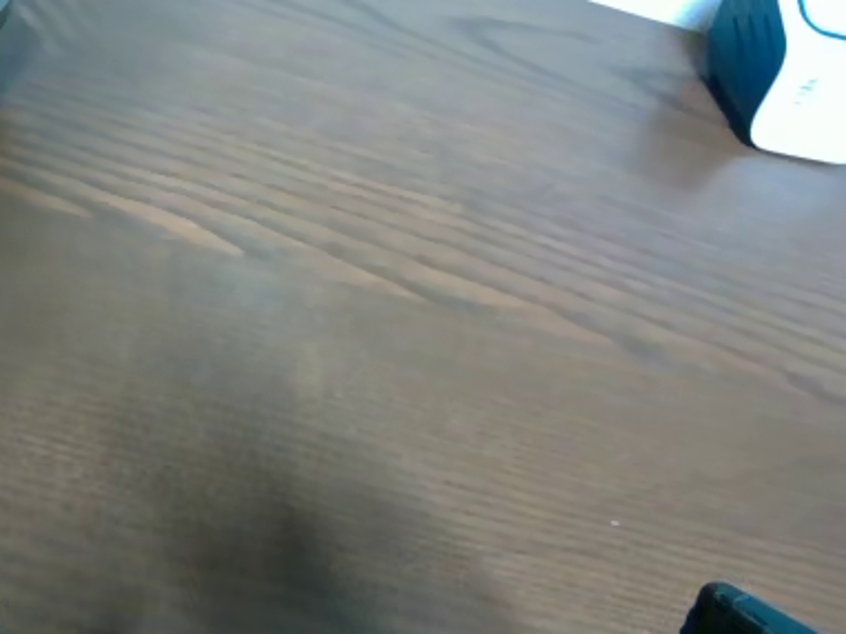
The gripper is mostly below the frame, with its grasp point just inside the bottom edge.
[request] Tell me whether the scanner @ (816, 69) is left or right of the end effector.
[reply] Right for the scanner @ (816, 69).
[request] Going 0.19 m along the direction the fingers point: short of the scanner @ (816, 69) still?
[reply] yes
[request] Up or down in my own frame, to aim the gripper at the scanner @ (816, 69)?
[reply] You'd move up.
